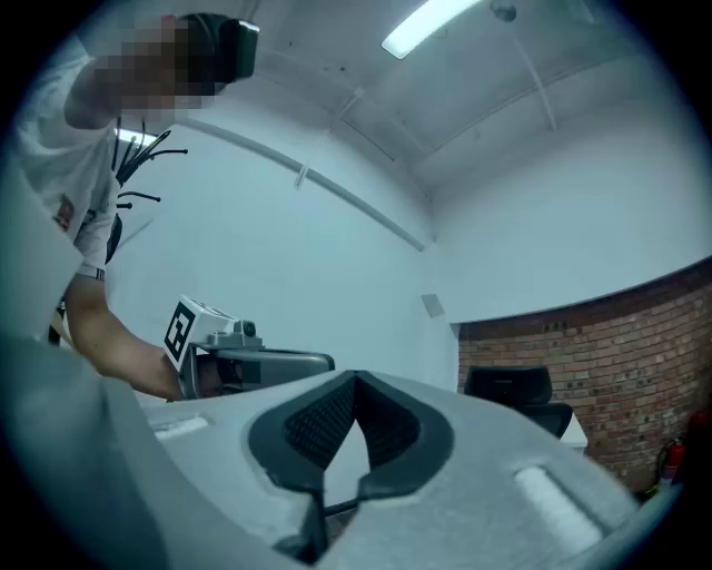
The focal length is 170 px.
Depth estimate for point (274, 262), please. Measure in mm. No need to be exact. Format: JSON
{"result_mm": 848}
How far from the camera would you say point (404, 363) is? Measure in mm. No need to be exact. Format: JSON
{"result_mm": 1215}
Depth of point (303, 155) from the viewer? Measure in mm. No need to be exact. Format: JSON
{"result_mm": 1050}
Which is at less depth: point (346, 155) or point (335, 258)? Format: JSON
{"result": "point (335, 258)"}
From where this photo was taken, how far away is point (349, 209)? Measure in mm. No need to be exact. Format: JSON
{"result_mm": 1256}
What's the distance to point (322, 212) from the camera position? Measure in mm. No need to be exact. Format: JSON
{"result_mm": 1099}
